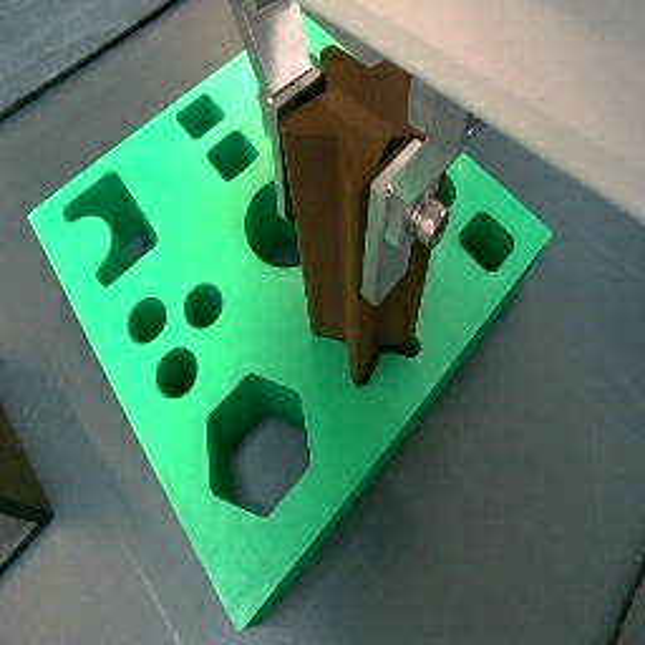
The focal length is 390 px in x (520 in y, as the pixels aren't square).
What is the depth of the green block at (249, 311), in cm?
22.6
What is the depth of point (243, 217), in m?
0.24
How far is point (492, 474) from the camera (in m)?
0.23
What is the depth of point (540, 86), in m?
0.07
